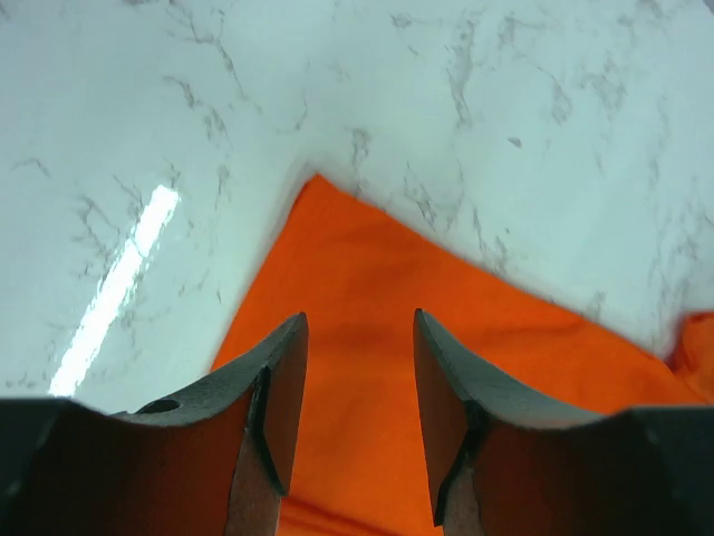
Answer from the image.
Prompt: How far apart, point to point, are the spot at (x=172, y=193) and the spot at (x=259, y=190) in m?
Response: 0.048 metres.

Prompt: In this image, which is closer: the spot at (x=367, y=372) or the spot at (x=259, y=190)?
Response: The spot at (x=259, y=190).

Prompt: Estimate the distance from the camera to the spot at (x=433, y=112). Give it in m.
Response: 0.281 metres.

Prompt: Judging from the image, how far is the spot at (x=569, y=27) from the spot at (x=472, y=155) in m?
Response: 0.112 metres.

